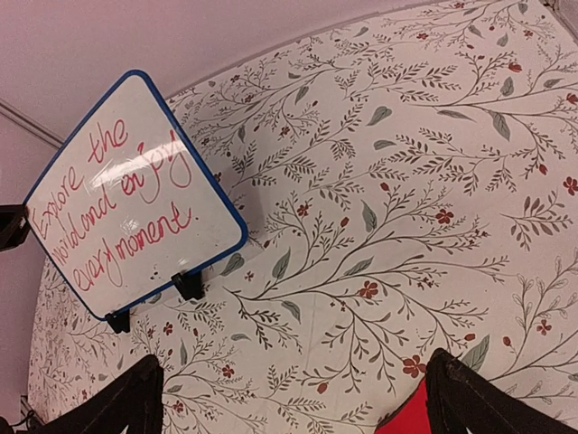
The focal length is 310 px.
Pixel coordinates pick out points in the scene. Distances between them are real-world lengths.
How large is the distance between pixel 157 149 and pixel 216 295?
0.539 ft

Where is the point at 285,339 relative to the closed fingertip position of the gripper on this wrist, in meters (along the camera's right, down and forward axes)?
(-0.006, 0.061, 0.174)

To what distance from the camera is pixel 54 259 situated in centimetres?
34.9

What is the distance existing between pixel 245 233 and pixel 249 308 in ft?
0.248

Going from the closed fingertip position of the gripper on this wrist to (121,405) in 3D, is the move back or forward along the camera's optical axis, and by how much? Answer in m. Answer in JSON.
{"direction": "back", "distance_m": 0.031}

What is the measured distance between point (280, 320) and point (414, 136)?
0.720 ft

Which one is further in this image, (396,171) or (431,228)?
(396,171)

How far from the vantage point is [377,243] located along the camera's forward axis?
262 millimetres

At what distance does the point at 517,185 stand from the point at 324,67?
0.926 feet

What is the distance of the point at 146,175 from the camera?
0.937ft

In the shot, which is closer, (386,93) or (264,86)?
(386,93)

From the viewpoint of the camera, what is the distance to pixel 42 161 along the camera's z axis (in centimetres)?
69.2

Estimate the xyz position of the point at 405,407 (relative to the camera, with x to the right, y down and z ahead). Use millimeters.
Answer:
(82, 138, 182)

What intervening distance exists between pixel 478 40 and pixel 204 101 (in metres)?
0.425

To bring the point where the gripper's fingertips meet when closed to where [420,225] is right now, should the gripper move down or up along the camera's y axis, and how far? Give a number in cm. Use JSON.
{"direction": "up", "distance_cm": 4.4}

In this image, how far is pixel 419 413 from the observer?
0.175 metres

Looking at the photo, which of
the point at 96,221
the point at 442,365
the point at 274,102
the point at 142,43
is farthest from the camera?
the point at 142,43

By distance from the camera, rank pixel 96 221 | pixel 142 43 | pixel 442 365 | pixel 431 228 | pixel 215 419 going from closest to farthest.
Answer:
1. pixel 442 365
2. pixel 431 228
3. pixel 215 419
4. pixel 96 221
5. pixel 142 43

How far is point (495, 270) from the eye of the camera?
0.204 meters

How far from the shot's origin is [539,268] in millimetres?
186

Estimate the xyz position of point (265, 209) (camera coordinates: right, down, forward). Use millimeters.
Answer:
(-27, -7, 334)

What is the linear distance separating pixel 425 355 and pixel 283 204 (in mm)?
203

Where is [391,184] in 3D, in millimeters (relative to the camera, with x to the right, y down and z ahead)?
(94, -28, 276)

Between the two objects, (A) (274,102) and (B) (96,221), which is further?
(A) (274,102)

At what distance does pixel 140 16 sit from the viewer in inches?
16.08

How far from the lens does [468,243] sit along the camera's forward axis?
0.732 feet

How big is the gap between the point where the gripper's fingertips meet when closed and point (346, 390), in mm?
166
